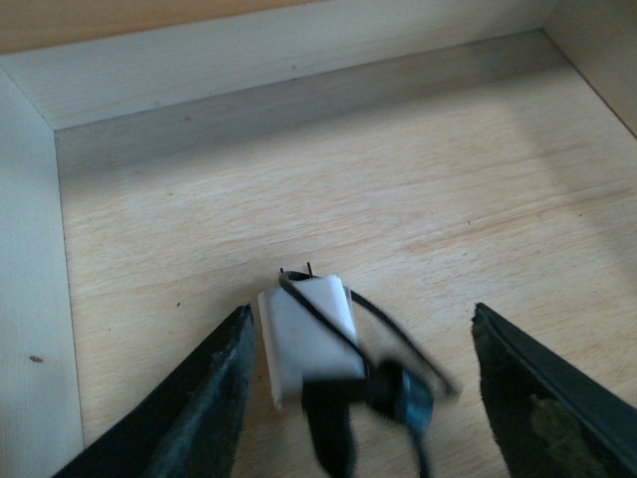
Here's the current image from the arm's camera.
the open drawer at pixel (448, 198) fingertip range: 16 centimeters
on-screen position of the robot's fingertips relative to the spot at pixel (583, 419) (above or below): above
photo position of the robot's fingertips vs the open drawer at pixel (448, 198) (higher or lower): lower
